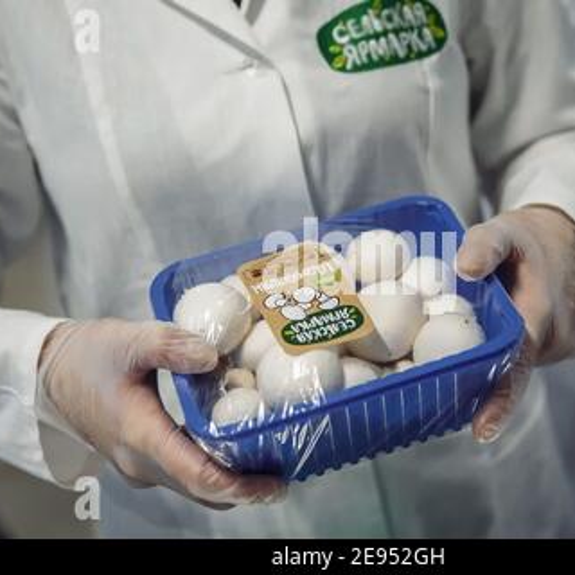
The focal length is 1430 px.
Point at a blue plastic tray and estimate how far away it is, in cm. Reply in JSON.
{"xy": [356, 405], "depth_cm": 82.1}
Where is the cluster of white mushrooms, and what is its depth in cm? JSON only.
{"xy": [318, 374], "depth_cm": 82.4}
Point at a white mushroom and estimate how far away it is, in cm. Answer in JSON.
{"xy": [299, 376], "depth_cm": 82.3}
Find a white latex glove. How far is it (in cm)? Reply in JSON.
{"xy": [135, 410], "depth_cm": 88.2}
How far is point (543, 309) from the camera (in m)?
0.927
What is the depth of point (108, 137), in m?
0.929
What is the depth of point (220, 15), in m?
0.923
